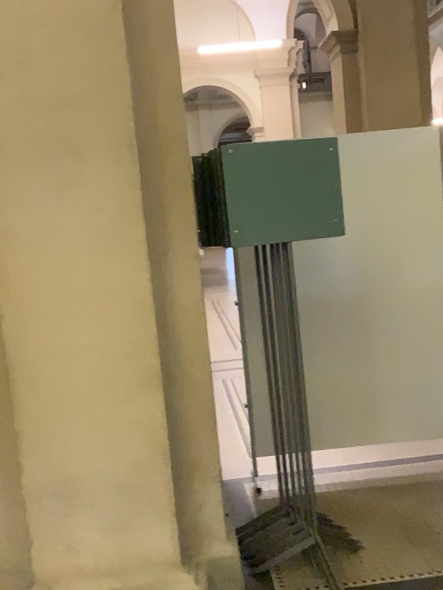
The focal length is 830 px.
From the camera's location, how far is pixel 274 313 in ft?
11.6

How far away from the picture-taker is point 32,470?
117 inches

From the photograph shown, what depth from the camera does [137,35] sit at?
2.96 meters

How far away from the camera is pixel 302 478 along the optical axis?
12.2 feet

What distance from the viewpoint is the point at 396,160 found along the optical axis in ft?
15.3

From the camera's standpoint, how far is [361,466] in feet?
15.5

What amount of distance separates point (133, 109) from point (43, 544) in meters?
1.57

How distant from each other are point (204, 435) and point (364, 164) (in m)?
2.18

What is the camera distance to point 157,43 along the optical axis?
9.87 ft

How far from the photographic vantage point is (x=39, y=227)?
9.49 feet

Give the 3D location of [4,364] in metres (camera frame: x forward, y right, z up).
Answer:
(3.04, -0.78, -0.25)

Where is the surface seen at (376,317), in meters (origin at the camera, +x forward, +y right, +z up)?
(4.74, 0.89, -0.13)

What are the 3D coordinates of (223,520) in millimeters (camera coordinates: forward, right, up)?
(3640, 10, -994)

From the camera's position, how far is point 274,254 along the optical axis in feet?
11.4

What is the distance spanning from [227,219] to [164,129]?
1.57 feet

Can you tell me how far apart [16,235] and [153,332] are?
58 centimetres

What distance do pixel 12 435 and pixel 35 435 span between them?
16cm
